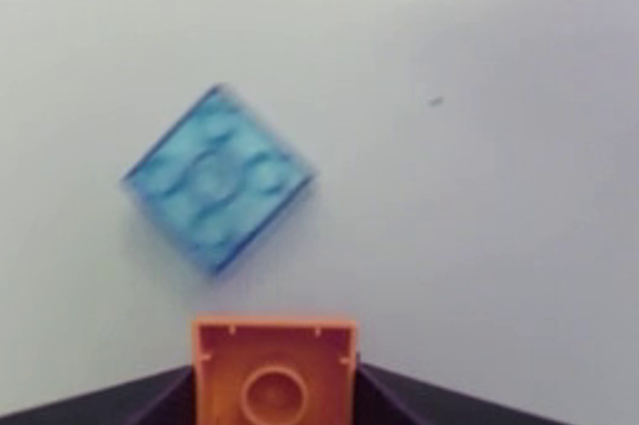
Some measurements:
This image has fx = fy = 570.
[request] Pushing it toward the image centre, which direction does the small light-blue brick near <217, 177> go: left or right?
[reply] Right
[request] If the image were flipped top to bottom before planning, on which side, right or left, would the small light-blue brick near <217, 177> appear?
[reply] Left
